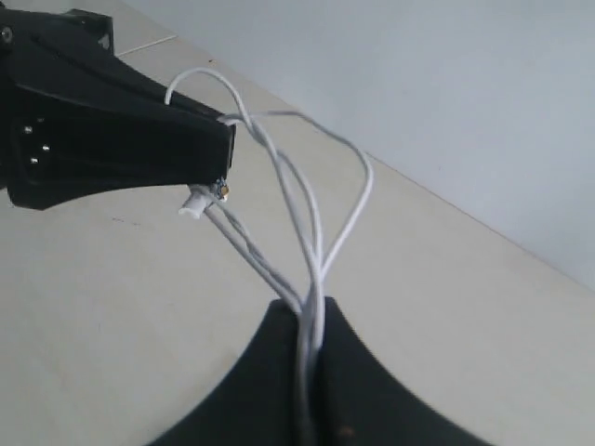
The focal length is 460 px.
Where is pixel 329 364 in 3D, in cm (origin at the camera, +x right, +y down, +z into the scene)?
(0.6, 2.9, 8.4)

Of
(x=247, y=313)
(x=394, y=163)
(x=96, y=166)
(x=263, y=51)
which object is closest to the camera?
(x=96, y=166)

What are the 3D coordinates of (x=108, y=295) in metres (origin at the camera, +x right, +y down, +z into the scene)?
(-0.213, 0.102, 0.522)

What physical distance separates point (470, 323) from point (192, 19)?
2.298 ft

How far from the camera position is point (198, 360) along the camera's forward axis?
47.6 cm

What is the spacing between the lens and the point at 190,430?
0.213 ft

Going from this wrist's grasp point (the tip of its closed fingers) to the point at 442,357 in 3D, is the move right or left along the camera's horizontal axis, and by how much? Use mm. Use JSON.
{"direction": "right", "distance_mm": 157}

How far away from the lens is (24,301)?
1.664ft

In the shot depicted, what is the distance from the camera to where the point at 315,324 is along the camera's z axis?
0.328 ft

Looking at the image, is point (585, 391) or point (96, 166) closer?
point (96, 166)

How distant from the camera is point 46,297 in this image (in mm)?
512

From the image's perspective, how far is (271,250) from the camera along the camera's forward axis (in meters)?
0.586

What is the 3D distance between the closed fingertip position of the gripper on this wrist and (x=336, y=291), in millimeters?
438

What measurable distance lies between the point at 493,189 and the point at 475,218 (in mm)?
66

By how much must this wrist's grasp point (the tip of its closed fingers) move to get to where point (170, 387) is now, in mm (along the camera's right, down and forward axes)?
(-125, 146, 333)

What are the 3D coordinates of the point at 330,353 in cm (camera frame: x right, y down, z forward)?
(0.7, 2.9, 8.8)

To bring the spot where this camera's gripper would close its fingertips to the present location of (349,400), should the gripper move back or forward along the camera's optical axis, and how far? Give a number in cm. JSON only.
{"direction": "back", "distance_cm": 4.8}

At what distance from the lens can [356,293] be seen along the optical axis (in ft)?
1.810

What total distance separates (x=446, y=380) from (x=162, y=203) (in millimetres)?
415

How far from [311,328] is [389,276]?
492 mm

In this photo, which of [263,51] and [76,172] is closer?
[76,172]

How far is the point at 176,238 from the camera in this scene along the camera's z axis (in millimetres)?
588

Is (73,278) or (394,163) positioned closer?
(73,278)

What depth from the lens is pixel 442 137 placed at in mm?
593

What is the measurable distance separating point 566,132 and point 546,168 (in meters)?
0.050

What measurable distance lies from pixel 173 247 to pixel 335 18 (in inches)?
14.64

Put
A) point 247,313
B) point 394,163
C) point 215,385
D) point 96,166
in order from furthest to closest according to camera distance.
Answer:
point 394,163
point 247,313
point 215,385
point 96,166
